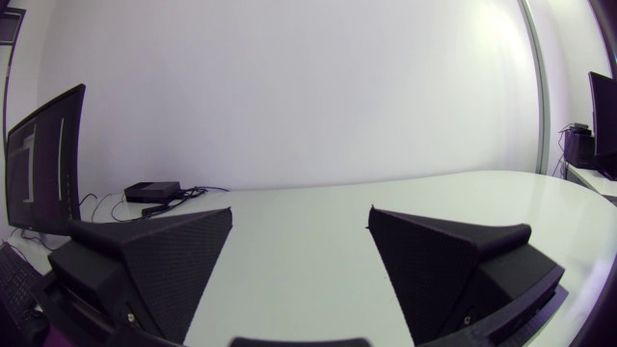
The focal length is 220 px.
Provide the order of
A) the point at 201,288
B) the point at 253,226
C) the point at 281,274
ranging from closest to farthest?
the point at 201,288, the point at 281,274, the point at 253,226

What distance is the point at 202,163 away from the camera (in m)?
0.803

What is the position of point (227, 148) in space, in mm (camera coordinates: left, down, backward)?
(265, -29, -789)

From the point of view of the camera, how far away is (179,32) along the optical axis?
68.9 cm

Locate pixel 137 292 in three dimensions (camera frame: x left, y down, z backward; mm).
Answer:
(44, 38, -39)

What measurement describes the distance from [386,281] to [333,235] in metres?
0.179

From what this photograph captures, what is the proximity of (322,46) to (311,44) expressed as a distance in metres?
0.038

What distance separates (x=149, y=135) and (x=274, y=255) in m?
0.760

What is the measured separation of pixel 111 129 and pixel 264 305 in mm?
1061

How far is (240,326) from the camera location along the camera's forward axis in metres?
0.218

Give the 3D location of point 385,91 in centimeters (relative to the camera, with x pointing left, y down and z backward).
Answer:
(-31.4, -23.7, -72.4)

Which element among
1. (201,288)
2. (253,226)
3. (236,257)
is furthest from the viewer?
(253,226)

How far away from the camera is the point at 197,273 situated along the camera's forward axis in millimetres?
71

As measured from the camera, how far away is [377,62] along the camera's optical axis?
2.306ft

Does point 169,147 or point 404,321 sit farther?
point 169,147

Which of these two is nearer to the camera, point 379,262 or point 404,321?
point 404,321

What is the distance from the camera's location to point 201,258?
74 millimetres

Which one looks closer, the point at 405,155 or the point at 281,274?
the point at 281,274

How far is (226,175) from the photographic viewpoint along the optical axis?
81.2cm

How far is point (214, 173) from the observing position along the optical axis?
81.2cm

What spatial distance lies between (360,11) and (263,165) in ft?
2.255

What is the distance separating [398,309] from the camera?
0.220m

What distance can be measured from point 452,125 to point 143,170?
135.8 centimetres
